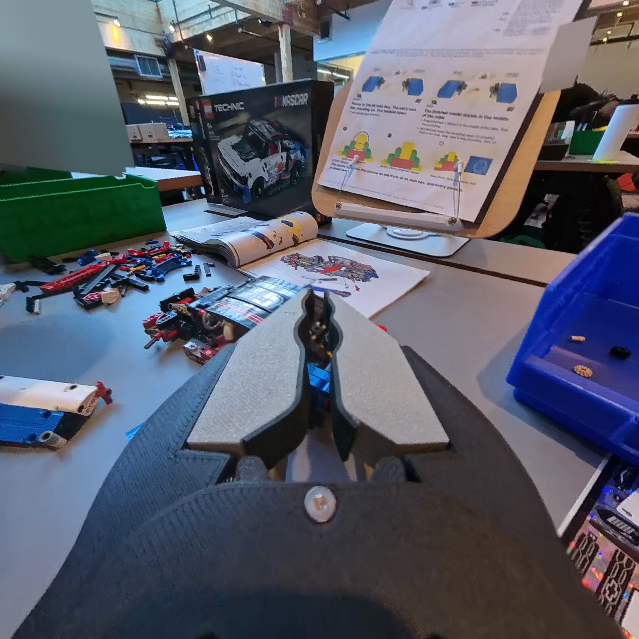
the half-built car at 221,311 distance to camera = 21.9 cm
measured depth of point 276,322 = 10.8 cm
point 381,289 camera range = 38.1 cm
